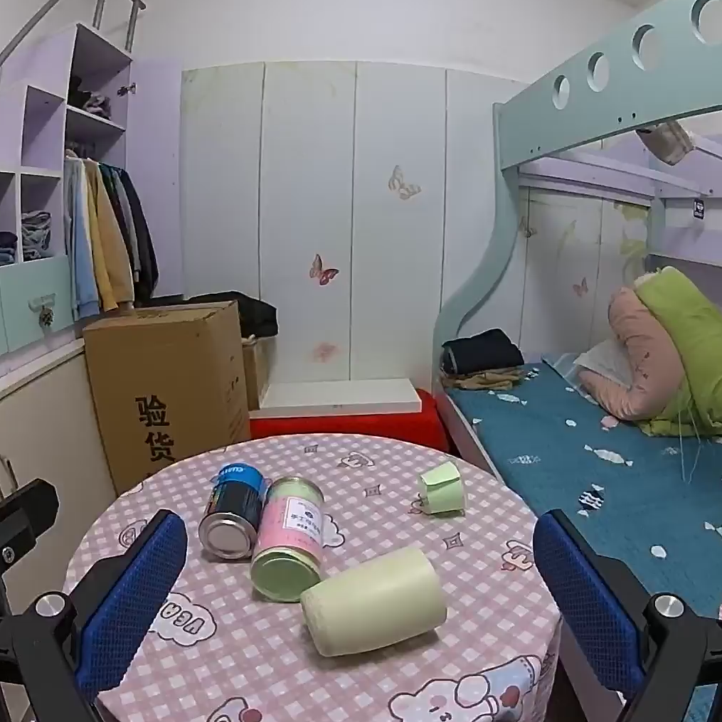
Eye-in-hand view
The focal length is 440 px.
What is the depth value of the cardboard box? Estimated at 120.7 cm.
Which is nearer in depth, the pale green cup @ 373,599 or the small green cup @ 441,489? The pale green cup.
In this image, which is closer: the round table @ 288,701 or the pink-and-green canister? The round table sits closer.
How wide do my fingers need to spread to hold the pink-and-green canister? Maybe 6.3 cm.
